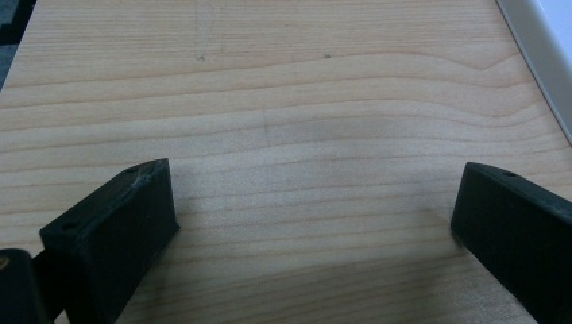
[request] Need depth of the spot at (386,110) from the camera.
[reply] 118 millimetres.
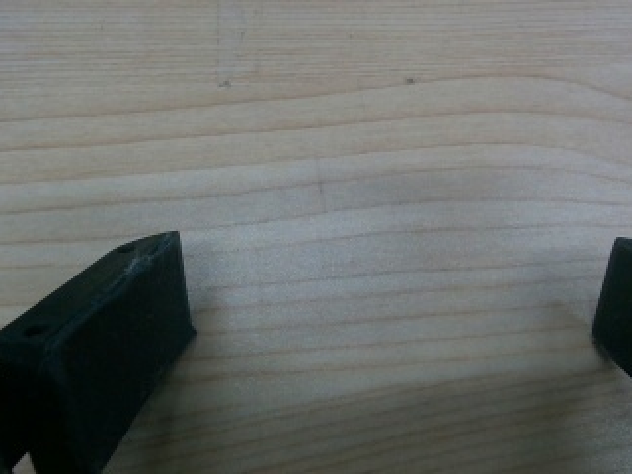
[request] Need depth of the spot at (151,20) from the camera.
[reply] 145 millimetres.
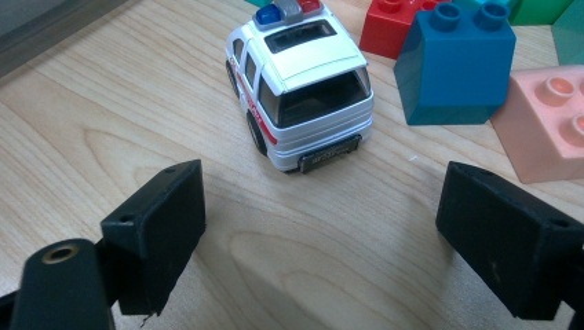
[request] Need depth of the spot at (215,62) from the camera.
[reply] 137 millimetres.
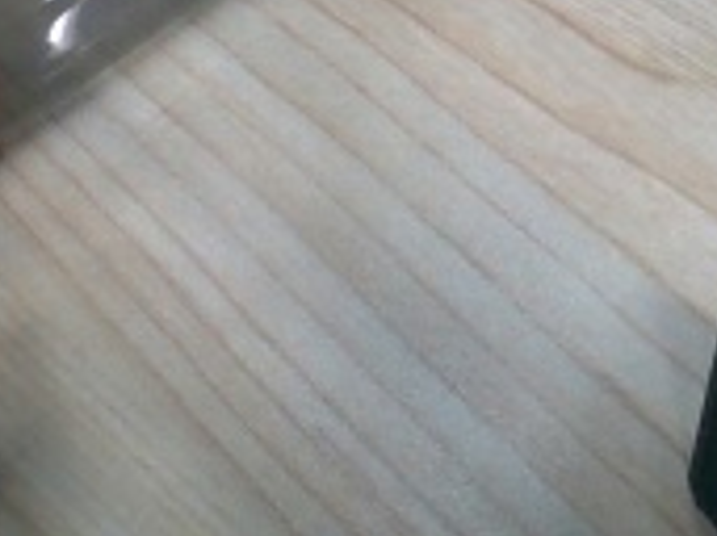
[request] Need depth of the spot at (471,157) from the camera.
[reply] 125 millimetres.
